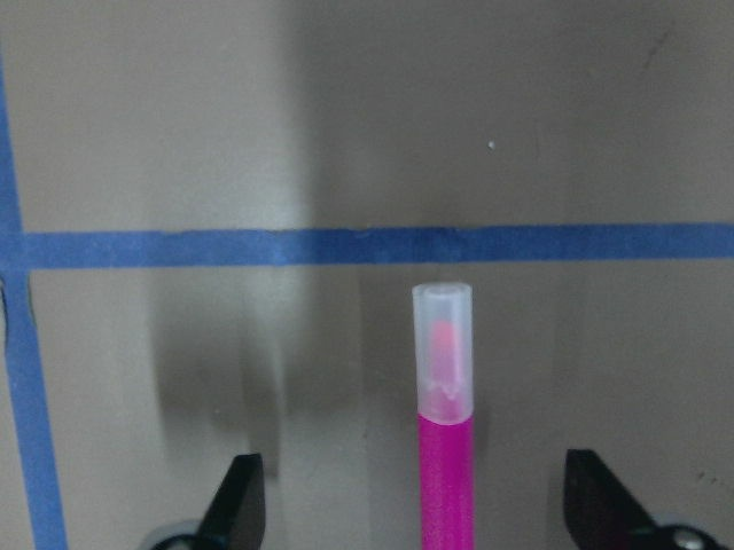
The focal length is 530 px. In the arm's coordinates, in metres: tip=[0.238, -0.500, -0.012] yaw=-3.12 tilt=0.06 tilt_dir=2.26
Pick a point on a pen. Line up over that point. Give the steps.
Pen: pixel (442, 304)
Where the gripper would land: (411, 467)
Gap right in the picture ~ 0.008 m
Gap up in the picture ~ 0.052 m
Picture right, in the arm's axes = (cos(yaw), sin(yaw)) = (cos(-3.12), sin(-3.12)) = (-1.000, -0.022)
Picture up, in the arm's axes = (-sin(yaw), cos(yaw)) = (0.022, -1.000)
Move = gap right * picture right + gap up * picture up = 0.008 * (-1.000, -0.022) + 0.052 * (0.022, -1.000) = (-0.007, -0.052) m
New position = tip + move = (0.238, -0.500) + (-0.007, -0.052) = (0.231, -0.552) m
Distance to move = sqrt((-0.007)**2 + (-0.052)**2) = 0.052 m
Lined up already (within 0.02 m)? 0.052 >= 0.02, so no
